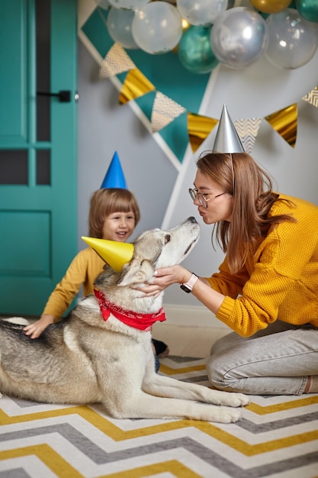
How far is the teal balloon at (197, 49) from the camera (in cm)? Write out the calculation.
Edges: (197, 26), (197, 73)
Physical size ≈ 27.5 cm
Size in the image = 73 - 26 = 47 px
Focal length ≈ 570 px
Distance from the camera = focal length * physical size / size in the image = 570 * 27.5 / 47 = 333.5 cm
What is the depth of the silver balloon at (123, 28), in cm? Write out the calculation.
Edges: (121, 8), (125, 48)
Physical size ≈ 24.3 cm
Size in the image = sqrt((125 - 121)^2 + (48 - 8)^2) = 40 px
Distance from the camera = focal length * physical size / size in the image = 570 * 24.3 / 40 = 346.3 cm
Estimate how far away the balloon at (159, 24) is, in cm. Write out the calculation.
Edges: (155, 1), (155, 54)
Physical size ≈ 29.8 cm
Size in the image = 54 - 1 = 53 px
Distance from the camera = focal length * physical size / size in the image = 570 * 29.8 / 53 = 320.5 cm
